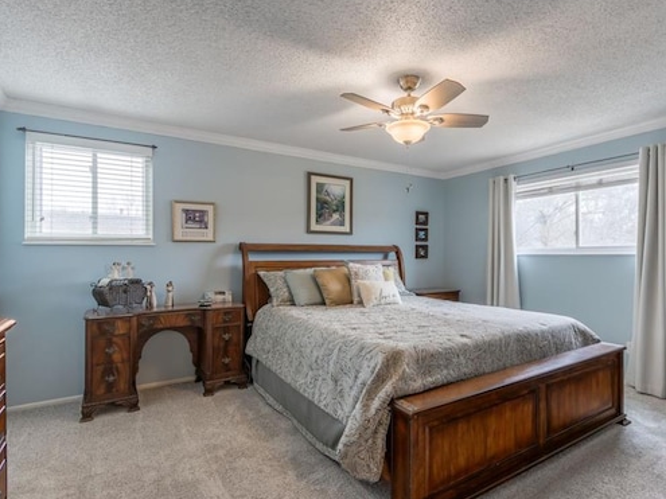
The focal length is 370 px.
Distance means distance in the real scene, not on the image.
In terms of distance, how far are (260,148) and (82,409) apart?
2919 millimetres

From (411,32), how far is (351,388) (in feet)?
6.61

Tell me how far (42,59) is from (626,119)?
466 centimetres

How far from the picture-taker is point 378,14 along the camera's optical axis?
74.9 inches

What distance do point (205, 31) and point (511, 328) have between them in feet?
8.66

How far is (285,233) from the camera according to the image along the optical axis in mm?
4383

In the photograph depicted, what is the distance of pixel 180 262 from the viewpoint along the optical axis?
381 cm

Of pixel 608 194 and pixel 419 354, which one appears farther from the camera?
pixel 608 194

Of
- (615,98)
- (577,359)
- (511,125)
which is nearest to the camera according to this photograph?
(577,359)

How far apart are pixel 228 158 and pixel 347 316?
2240mm

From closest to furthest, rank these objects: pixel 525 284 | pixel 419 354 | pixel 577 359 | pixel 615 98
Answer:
pixel 419 354 < pixel 577 359 < pixel 615 98 < pixel 525 284

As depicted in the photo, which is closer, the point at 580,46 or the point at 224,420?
the point at 580,46

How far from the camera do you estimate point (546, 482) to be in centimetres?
206

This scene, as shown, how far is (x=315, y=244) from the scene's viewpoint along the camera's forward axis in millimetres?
4536

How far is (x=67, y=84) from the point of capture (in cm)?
281

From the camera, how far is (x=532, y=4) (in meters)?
1.80

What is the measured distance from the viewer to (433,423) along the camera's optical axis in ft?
5.86

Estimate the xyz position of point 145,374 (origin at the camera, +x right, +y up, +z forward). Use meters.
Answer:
(-1.79, -1.20, 3.63)

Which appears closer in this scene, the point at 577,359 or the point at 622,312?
the point at 577,359

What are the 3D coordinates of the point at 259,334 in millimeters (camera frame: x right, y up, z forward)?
(-690, -797, 3515)

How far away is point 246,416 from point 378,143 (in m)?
3.04

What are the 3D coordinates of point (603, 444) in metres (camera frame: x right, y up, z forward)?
(1.83, -1.32, 2.45)

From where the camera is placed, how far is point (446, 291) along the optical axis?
5022 millimetres
